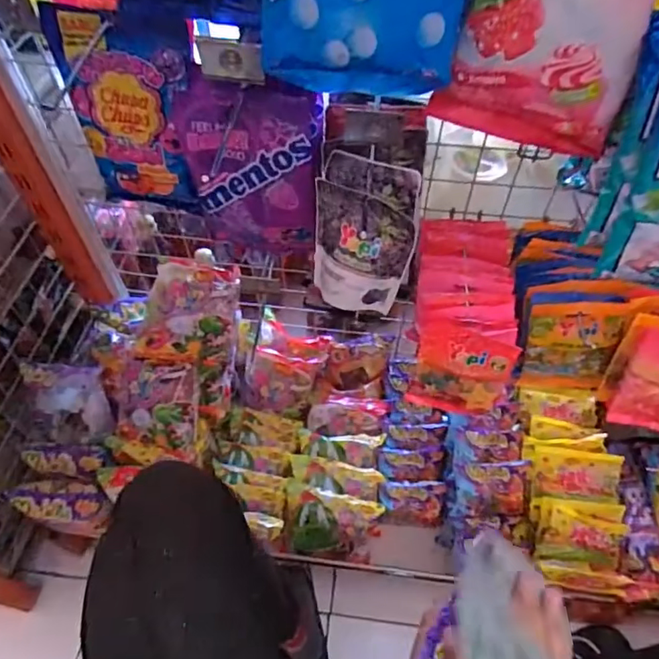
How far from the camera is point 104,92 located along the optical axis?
0.52 m

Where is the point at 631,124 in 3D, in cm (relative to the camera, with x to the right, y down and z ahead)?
(20.9, -14.2, 35.9)

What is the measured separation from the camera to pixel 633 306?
0.58 meters

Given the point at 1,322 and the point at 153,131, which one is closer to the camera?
the point at 153,131

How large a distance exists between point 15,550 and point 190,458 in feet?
1.24

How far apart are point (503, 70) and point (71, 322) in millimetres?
846

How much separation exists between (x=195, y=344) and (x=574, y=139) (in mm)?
541

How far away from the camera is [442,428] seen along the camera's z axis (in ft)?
2.84

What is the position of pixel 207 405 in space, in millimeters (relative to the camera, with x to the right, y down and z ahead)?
(-183, 115, 781)

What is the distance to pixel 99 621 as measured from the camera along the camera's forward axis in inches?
16.89

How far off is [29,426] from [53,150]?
1.455ft

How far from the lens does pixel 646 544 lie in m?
0.76

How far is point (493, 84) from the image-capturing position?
1.278 ft

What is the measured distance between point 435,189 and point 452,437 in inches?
15.10

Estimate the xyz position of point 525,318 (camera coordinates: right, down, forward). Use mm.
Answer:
(235, -13, 621)

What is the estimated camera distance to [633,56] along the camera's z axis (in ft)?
1.12

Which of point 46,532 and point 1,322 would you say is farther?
point 46,532

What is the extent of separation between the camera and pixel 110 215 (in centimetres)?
101.0

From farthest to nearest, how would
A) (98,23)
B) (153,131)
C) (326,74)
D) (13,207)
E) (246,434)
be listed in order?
(246,434)
(13,207)
(153,131)
(98,23)
(326,74)

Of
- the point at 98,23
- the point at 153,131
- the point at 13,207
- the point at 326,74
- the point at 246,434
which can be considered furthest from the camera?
the point at 246,434

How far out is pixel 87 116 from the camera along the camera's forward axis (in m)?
0.54

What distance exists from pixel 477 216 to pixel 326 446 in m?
0.42

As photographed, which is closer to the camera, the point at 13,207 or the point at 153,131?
the point at 153,131
